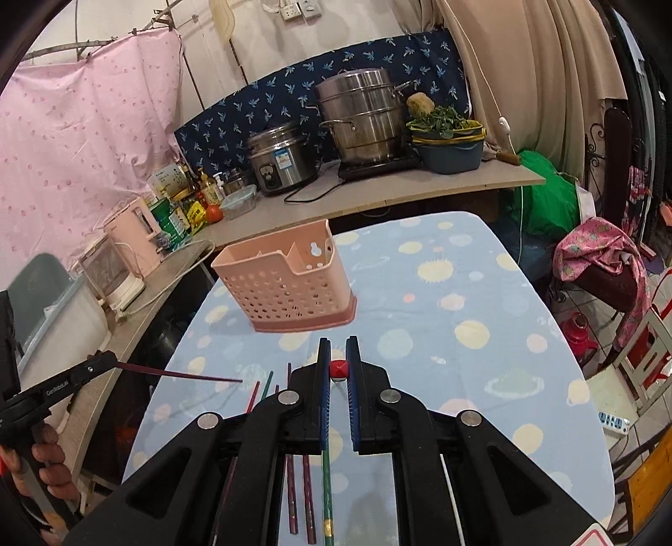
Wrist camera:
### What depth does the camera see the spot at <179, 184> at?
1098 mm

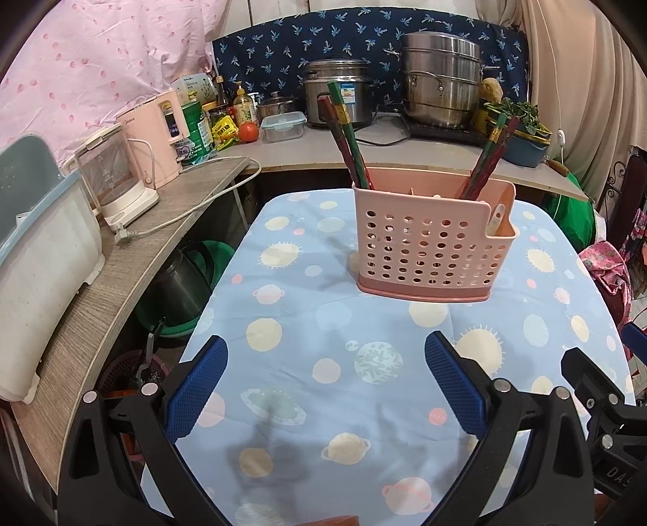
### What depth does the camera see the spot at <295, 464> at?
176 mm

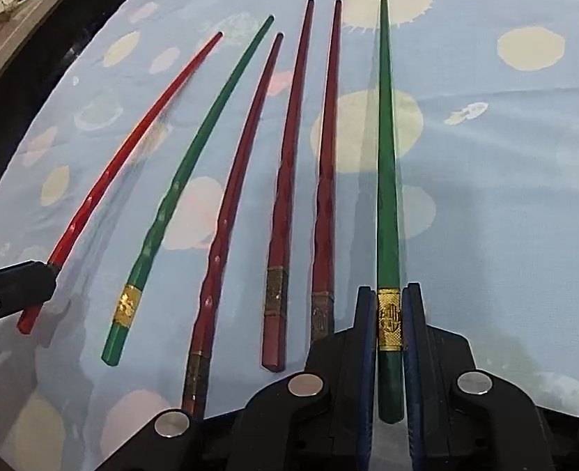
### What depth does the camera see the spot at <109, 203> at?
247 mm

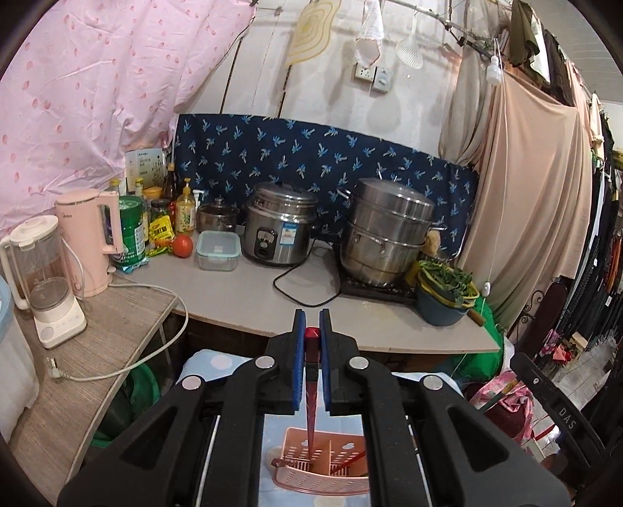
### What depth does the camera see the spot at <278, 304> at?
648 mm

